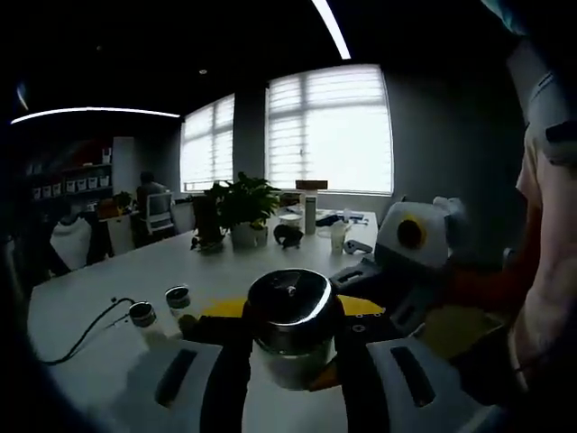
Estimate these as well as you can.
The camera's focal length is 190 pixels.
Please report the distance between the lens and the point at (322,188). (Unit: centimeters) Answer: 183.0cm
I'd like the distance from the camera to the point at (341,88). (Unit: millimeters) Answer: 2026mm
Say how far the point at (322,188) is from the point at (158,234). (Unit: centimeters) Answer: 221.2cm
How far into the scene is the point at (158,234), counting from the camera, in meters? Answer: 2.099m
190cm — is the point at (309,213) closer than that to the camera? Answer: yep
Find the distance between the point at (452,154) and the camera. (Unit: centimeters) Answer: 150.6cm
